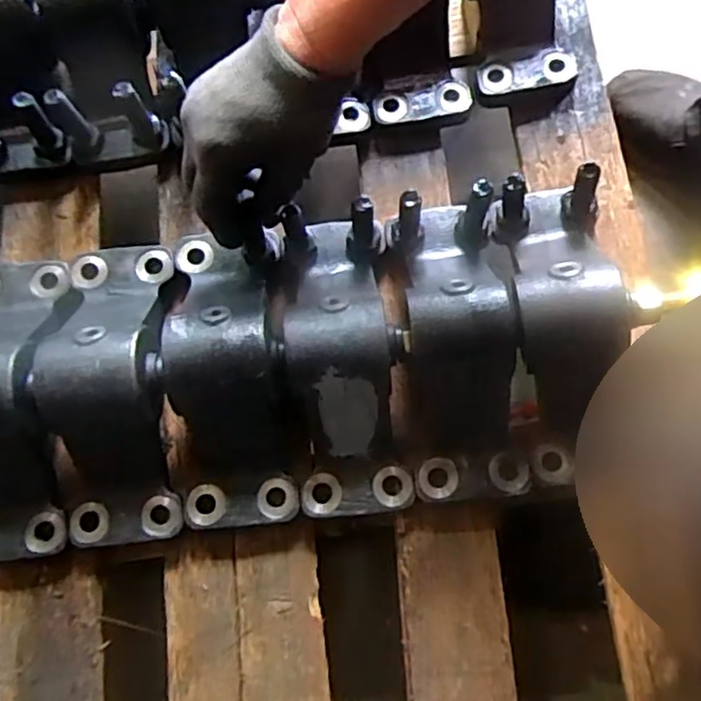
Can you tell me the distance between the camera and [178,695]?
460mm

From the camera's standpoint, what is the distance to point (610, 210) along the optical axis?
0.52 metres

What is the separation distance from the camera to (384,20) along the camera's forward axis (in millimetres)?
369

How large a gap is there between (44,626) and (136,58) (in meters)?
0.46

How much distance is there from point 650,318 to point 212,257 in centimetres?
32.3

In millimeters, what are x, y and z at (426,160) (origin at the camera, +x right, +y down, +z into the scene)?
(64, -160, 547)

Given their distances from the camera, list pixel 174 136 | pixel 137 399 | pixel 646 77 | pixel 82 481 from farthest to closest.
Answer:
pixel 646 77 > pixel 174 136 > pixel 82 481 > pixel 137 399

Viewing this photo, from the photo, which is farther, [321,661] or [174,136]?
[174,136]

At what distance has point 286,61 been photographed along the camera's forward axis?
14.71 inches

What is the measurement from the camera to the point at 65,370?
0.42m

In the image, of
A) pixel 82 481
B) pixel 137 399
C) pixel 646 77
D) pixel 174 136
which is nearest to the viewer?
pixel 137 399

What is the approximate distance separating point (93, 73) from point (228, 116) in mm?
250

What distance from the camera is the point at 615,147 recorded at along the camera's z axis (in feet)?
1.76

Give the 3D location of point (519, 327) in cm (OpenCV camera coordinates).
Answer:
(11.4, -1.6, 44.0)

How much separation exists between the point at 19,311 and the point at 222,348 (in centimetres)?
18.2

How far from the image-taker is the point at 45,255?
53.6 cm

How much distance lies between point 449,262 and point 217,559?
0.28 m

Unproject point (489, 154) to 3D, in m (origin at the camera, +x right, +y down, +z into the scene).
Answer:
(0.146, -0.205, 0.683)

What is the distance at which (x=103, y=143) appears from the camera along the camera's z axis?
54.2cm

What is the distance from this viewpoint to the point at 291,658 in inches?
18.19

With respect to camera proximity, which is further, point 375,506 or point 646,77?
point 646,77

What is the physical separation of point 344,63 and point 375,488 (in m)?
0.28

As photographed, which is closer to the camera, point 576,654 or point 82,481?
point 82,481
